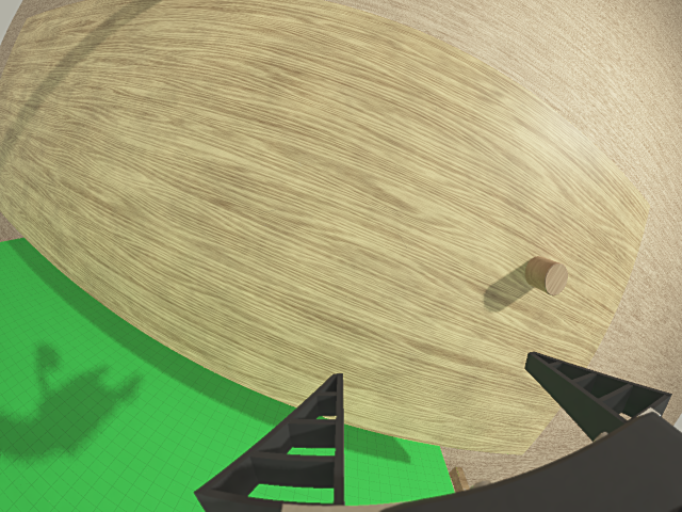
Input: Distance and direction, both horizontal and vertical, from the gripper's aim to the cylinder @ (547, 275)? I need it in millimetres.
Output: 185 mm right / 5 mm up
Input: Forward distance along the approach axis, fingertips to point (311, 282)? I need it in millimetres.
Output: Around 207 mm
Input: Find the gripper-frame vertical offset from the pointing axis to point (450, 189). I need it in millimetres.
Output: 94 mm up
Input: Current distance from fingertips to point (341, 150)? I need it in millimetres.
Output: Around 245 mm
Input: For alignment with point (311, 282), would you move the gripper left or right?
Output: Left
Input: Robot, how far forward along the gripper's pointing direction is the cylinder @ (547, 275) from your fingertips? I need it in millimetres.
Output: Around 154 mm
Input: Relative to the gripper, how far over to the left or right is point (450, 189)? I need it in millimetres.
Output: 75 mm right
